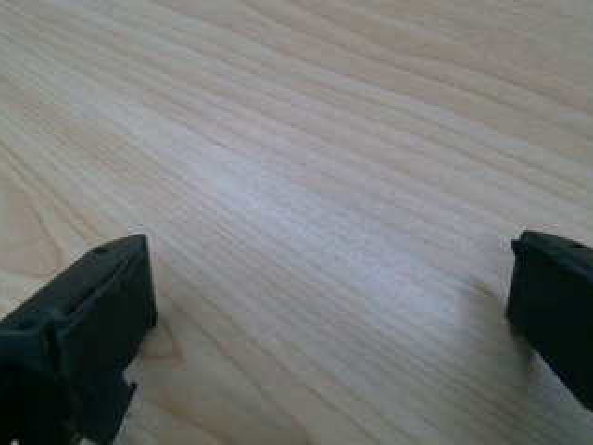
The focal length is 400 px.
**Question:** How far is the spot at (x=469, y=139) from me, looking through this camera? No need to be exact.
**Answer:** around 124 mm

**Question:** Say how far the spot at (x=529, y=175) is from the spot at (x=239, y=97). No need to be exact.
**Answer:** around 92 mm

**Question:** I want to know how far the spot at (x=267, y=38) is from the camera. No need to be exact.
**Answer:** around 146 mm

**Question:** Estimate the camera's range to the spot at (x=204, y=99). No need to be exact.
**Answer:** around 132 mm

